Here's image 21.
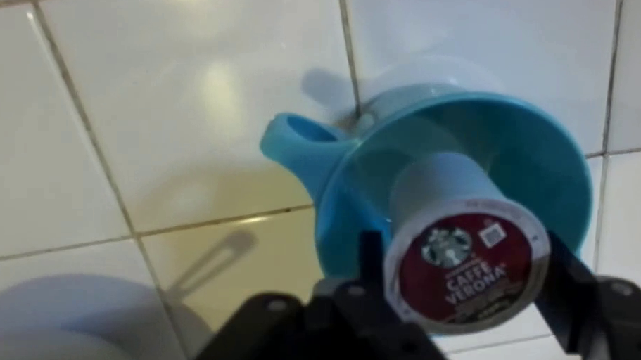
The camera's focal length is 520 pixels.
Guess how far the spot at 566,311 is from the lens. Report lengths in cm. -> 13.2 cm
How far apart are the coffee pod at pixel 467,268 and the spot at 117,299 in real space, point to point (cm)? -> 18.9 cm
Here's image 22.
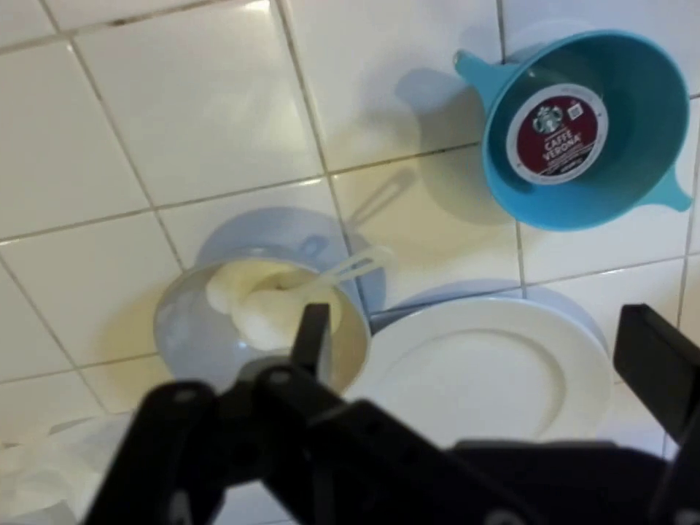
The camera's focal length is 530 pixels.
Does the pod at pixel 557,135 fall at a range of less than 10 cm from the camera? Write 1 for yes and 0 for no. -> 0
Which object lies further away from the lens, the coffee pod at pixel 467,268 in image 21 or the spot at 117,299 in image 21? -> the spot at 117,299 in image 21
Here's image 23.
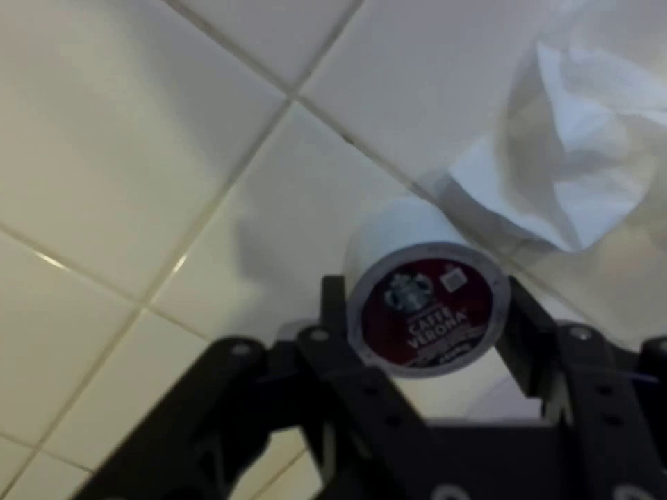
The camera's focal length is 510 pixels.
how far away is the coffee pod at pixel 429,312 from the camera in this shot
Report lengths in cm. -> 14.8 cm
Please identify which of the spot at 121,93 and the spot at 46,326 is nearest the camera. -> the spot at 121,93
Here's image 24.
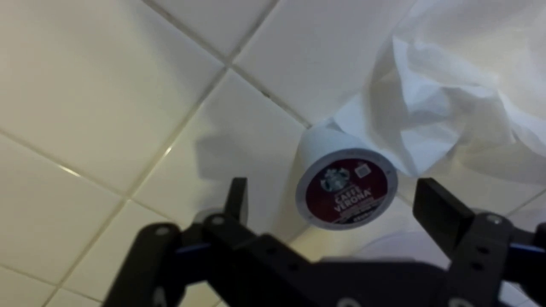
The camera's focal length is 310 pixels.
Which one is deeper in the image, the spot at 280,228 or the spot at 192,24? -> the spot at 280,228
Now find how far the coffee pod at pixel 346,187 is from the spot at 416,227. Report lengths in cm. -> 11.9 cm
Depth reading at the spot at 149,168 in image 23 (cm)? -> 19.1 cm
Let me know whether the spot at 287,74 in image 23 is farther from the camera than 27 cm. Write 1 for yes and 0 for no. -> 0
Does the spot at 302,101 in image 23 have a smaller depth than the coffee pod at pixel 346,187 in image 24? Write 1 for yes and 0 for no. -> 0
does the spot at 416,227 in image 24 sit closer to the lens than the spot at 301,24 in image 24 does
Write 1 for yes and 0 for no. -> 0
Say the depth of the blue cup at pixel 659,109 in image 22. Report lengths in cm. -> 25.3 cm
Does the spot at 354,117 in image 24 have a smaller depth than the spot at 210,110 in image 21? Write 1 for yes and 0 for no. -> 1
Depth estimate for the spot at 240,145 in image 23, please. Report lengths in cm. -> 18.9 cm
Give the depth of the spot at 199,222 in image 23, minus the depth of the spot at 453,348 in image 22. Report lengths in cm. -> -18.5 cm
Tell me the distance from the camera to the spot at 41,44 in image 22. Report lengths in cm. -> 29.1 cm
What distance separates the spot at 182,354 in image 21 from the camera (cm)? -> 28.1 cm
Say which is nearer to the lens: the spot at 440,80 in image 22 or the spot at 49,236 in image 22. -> the spot at 440,80 in image 22
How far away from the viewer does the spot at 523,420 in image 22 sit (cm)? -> 42.7 cm
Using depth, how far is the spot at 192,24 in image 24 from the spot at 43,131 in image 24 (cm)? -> 10.5 cm
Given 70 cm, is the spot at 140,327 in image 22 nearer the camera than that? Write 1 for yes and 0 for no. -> 1
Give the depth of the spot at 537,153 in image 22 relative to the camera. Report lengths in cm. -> 26.8 cm
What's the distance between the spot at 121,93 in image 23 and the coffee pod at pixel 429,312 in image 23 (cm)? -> 12.8 cm
